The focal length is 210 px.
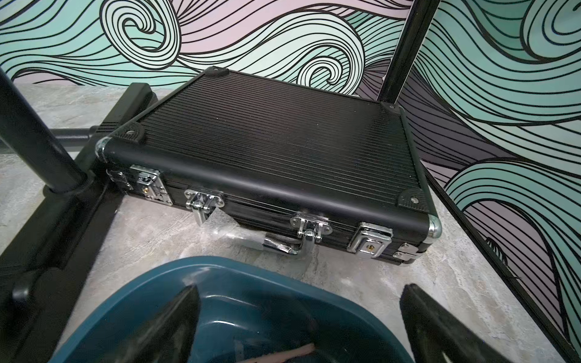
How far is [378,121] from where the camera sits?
259 mm

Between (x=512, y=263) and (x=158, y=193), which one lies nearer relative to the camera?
(x=158, y=193)

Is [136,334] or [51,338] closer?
[136,334]

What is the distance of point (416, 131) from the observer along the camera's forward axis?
41.2cm

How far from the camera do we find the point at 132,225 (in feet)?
0.677

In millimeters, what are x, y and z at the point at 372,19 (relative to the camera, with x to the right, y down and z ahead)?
(157, -287, 383)

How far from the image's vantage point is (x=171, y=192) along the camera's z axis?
7.64 inches

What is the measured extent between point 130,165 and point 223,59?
0.306 m

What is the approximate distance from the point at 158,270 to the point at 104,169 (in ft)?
0.443

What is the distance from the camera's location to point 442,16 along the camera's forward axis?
0.350 meters

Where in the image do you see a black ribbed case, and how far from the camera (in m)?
[270,150], 0.202 m

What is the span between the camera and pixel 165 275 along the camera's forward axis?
12.4cm

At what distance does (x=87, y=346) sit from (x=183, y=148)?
0.134 metres

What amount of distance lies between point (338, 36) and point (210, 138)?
0.343 metres

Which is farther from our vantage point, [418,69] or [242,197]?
[418,69]

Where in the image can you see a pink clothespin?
(292, 353)

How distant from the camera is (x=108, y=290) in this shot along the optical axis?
0.169 m

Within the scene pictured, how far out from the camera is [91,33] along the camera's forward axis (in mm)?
351

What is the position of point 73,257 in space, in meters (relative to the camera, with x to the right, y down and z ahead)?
(-0.163, 0.053, 0.160)
